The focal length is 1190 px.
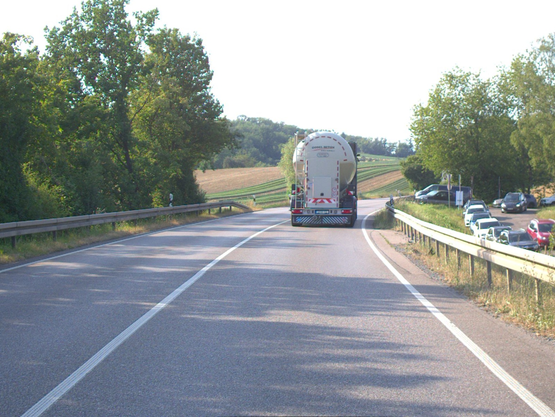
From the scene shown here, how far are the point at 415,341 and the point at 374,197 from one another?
33.8 m

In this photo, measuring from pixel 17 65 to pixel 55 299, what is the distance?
2145 centimetres

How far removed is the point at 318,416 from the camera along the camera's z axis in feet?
27.7

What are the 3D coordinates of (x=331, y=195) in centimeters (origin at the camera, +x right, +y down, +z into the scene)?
(208, -49, 4616)

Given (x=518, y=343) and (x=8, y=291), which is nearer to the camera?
(x=518, y=343)

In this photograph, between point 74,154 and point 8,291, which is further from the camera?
point 74,154

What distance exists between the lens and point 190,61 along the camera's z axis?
6738 centimetres

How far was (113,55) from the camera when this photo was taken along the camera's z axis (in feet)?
187

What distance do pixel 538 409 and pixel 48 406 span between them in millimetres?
3574

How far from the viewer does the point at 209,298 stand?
17561mm

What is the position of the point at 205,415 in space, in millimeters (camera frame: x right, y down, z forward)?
(-510, 1461, 8492)

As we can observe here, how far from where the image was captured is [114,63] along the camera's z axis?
60341mm

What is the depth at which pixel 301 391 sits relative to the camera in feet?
31.2

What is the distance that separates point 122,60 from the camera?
59.0 m

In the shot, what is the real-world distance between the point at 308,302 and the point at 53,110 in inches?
1013

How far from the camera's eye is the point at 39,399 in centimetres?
897

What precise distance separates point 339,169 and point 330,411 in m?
38.0

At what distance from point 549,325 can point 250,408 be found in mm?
5738

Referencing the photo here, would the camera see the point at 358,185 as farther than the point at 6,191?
Yes

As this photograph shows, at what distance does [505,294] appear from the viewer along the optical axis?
16.6 meters

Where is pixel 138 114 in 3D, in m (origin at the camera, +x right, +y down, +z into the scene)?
(-6.71, -4.49, 57.47)

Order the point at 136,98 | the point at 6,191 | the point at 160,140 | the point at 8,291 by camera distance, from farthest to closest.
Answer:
the point at 160,140 > the point at 136,98 > the point at 6,191 > the point at 8,291

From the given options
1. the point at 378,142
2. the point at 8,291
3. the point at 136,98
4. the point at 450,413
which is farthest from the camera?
the point at 136,98
